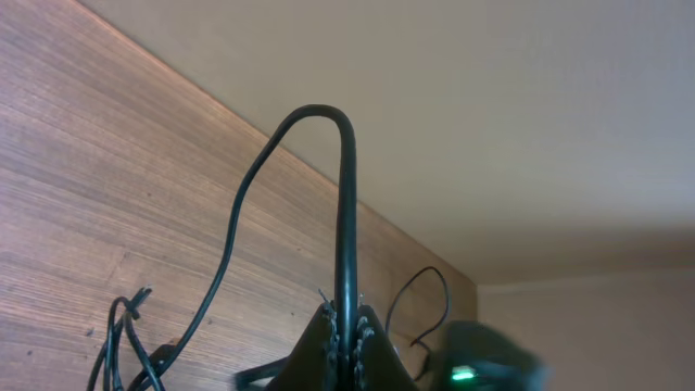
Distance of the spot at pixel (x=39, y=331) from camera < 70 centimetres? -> yes
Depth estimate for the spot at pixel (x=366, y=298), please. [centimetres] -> 72.7
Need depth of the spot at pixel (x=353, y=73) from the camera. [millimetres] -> 508
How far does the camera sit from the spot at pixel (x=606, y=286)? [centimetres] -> 87.9
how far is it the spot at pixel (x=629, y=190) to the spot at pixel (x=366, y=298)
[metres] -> 0.531
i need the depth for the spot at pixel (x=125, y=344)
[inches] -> 16.1
